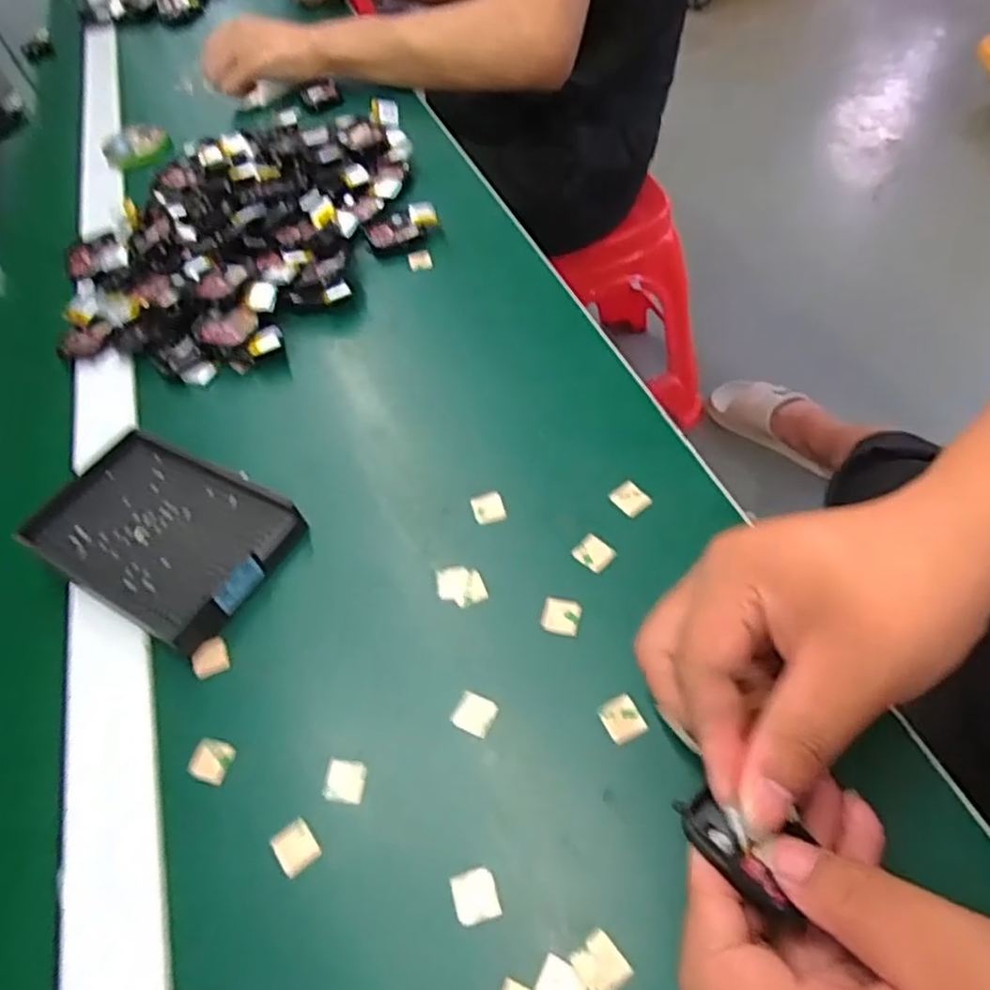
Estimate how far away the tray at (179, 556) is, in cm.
39.1
